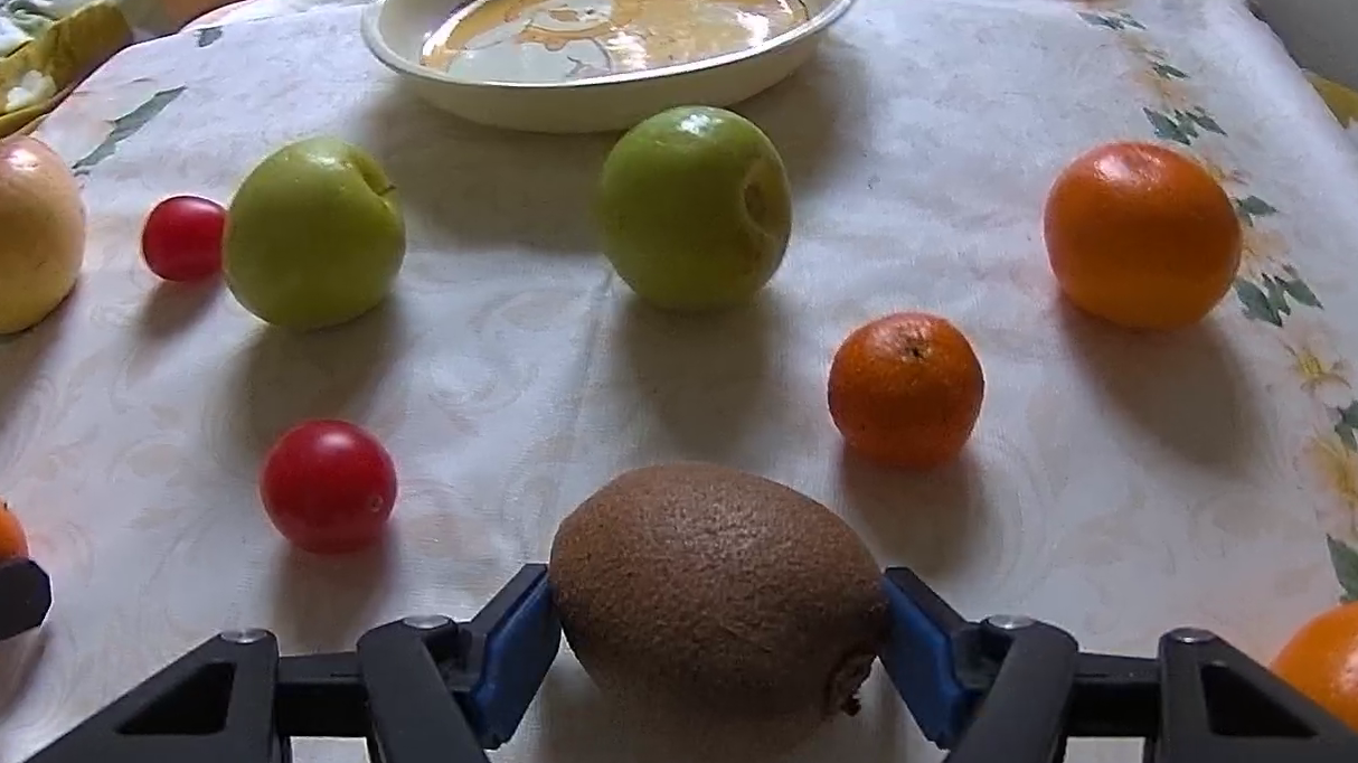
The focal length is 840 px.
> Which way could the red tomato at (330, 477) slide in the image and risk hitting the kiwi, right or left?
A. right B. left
A
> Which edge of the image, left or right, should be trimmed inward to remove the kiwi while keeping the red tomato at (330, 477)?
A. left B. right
B
